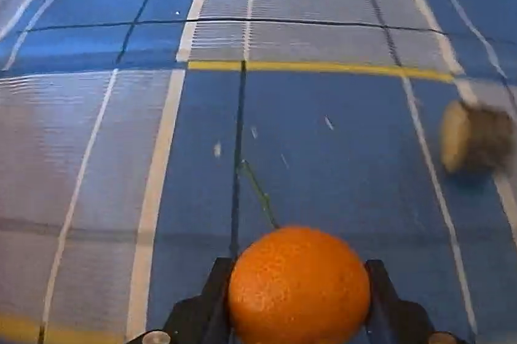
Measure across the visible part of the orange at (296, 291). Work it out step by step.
True span ~ 3.7 cm
Edge pixels: (230, 314), (364, 269)
Span in the image = sqrt((364 - 230)**2 + (314 - 269)**2) = 141 px
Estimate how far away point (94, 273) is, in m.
0.13
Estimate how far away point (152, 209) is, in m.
0.15
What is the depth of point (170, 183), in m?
0.16
